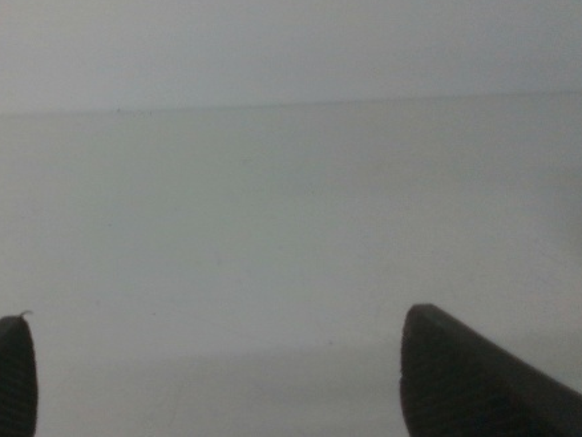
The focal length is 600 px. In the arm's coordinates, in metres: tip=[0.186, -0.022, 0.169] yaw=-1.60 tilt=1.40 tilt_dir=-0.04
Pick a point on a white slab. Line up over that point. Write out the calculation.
White slab: at (217, 245)
Where the gripper would land: below the image
Gap right in the image ≈ 0.011 m
Gap up in the image ≈ 0.260 m
Image right, in the arm's axes = (cos(yaw), sin(yaw)) = (cos(-1.60), sin(-1.60)) = (-0.029, -1.000)
Image up, in the arm's axes = (-sin(yaw), cos(yaw)) = (1.000, -0.029)
Move = gap right * image right + gap up * image up = 0.011 * (-0.029, -1.000) + 0.260 * (1.000, -0.029) = (0.260, -0.019) m
Goal = tip + move = (0.186, -0.022) + (0.260, -0.019) = (0.446, -0.041) m
Distance to move = sqrt(0.260^2 + (-0.019)^2) = 0.261 m
Lined up already (within 0.02 m)? 0.261 >= 0.02, so no
